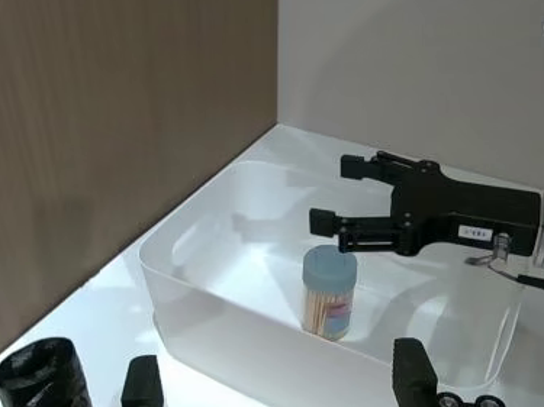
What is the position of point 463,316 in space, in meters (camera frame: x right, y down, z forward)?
(0.191, 0.113, 0.581)

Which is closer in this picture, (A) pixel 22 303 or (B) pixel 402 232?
(B) pixel 402 232

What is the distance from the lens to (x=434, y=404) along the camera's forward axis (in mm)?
165

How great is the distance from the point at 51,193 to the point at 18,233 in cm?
4.9

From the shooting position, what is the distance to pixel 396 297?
0.61 meters

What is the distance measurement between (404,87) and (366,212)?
302 millimetres

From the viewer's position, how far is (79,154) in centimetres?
56.0

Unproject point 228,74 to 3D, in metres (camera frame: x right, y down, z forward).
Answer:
(-0.059, -0.174, 0.762)

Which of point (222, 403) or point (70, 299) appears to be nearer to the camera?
point (222, 403)

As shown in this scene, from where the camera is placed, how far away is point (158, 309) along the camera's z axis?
503 millimetres

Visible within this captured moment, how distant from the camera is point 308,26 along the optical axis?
0.83 m

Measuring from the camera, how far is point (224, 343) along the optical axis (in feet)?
1.57

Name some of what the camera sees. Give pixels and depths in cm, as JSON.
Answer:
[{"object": "jar", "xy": [331, 293], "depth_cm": 51.3}]

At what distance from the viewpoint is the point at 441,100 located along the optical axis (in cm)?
79.3

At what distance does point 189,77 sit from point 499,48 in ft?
1.28

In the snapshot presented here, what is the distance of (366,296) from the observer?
613mm

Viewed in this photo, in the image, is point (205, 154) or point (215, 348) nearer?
point (215, 348)

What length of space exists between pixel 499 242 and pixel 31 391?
308 mm
